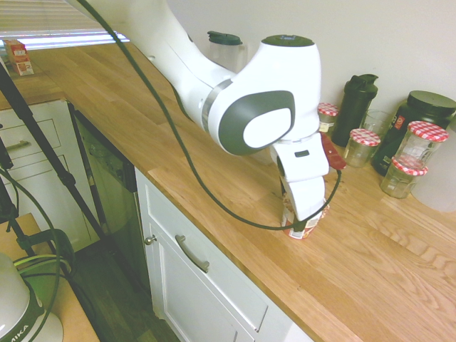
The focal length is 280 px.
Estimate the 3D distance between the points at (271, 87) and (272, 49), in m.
0.046
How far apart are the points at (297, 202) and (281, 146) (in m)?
0.087
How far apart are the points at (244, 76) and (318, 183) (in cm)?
18.4
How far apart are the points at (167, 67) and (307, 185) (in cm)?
25.5
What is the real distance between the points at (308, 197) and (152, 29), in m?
0.302
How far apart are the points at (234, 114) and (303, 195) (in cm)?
16.6
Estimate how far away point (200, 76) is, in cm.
40.1
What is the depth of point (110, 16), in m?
0.240
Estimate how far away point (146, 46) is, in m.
0.345
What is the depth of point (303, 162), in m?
0.402
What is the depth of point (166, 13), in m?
0.330
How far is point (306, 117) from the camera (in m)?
0.395
